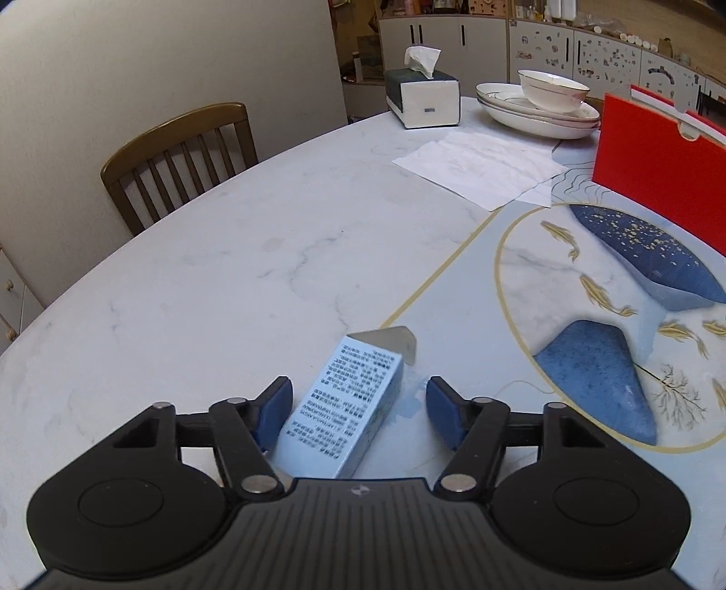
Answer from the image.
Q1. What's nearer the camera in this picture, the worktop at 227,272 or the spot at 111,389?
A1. the spot at 111,389

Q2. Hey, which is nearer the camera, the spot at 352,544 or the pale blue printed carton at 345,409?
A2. the spot at 352,544

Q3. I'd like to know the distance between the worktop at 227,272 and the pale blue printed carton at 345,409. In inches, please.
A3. 6.8 inches

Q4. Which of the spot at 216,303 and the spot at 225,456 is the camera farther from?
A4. the spot at 216,303

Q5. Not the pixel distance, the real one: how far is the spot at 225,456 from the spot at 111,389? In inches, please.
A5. 7.3 inches

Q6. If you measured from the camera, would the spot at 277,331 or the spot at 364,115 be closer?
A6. the spot at 277,331

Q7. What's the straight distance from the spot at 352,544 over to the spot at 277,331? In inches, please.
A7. 6.8 inches

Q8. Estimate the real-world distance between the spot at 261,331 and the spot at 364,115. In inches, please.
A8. 115.7 inches

